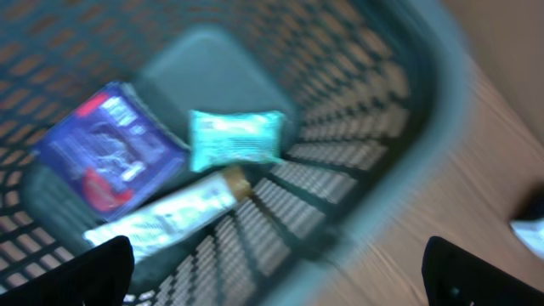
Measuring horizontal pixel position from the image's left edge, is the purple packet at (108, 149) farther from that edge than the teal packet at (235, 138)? no
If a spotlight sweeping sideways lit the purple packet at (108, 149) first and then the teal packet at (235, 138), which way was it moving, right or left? right
